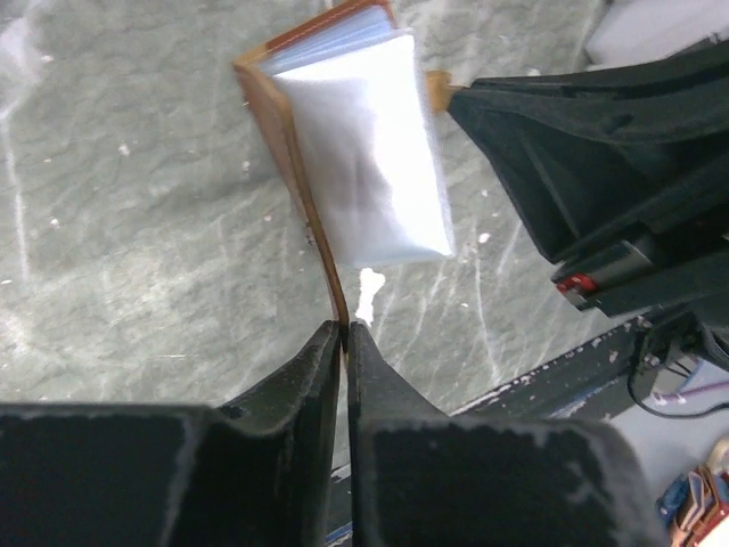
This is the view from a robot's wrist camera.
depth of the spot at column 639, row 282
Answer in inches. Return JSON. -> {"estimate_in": 5.3}
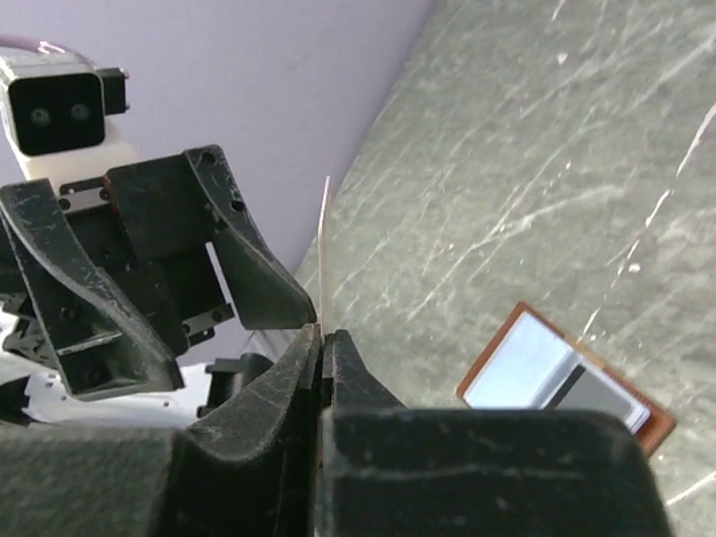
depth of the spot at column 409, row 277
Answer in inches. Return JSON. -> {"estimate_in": 23.9}
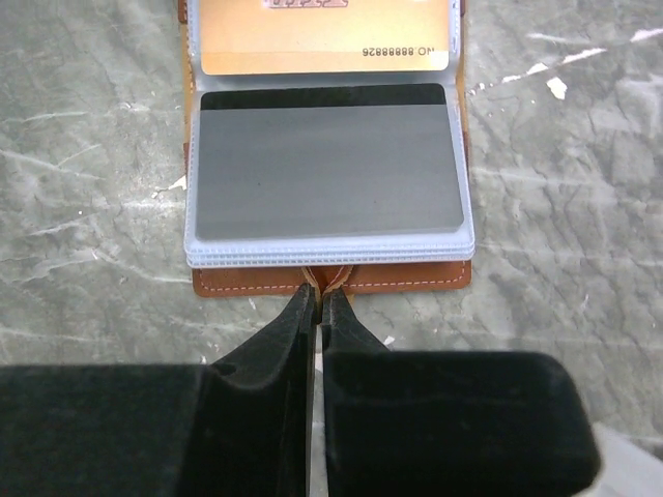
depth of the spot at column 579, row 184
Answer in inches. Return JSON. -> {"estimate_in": 6.3}
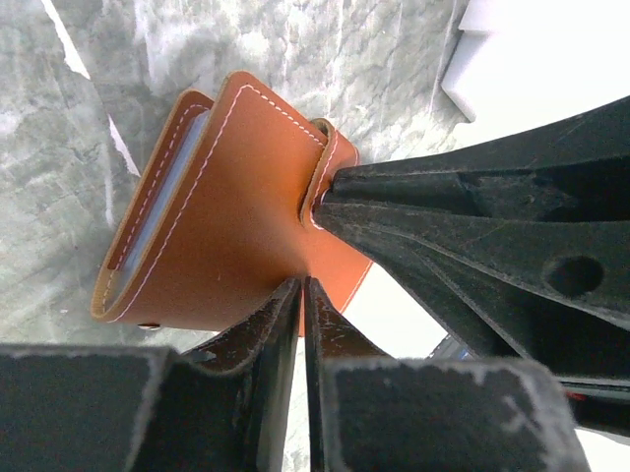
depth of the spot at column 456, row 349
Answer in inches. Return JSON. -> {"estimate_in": 15.0}
